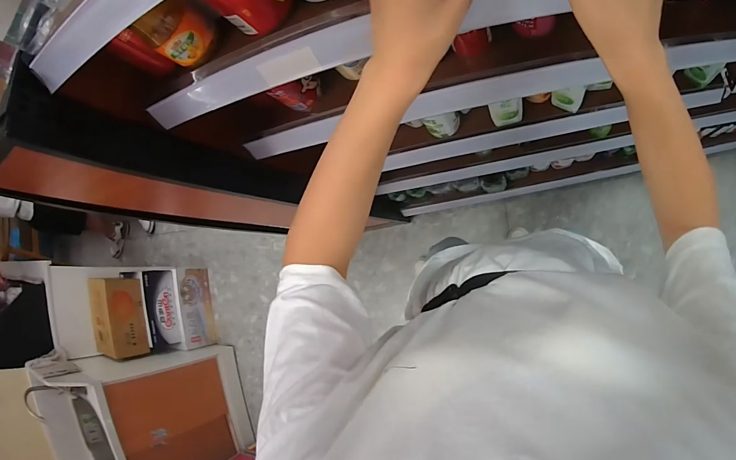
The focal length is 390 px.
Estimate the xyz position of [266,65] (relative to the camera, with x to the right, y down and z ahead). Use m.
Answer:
(-0.106, -0.157, 0.349)

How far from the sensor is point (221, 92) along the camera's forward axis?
380 mm

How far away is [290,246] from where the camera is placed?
35.6 cm

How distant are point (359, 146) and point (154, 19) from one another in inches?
9.48

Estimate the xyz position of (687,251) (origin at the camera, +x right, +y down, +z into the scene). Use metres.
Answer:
(0.273, 0.031, 0.252)

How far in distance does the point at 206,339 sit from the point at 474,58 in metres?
1.719

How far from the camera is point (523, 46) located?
423 mm

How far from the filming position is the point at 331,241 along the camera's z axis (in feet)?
1.104

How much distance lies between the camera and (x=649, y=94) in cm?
19.5

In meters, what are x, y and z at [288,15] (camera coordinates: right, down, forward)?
(-0.084, -0.200, 0.324)

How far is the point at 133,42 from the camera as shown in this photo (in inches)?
12.63

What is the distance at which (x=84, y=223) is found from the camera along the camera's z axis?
5.895 feet

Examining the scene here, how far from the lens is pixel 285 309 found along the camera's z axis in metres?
0.329

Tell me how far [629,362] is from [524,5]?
298mm

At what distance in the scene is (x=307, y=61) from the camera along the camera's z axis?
1.112 feet

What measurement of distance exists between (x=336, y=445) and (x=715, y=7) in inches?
26.30
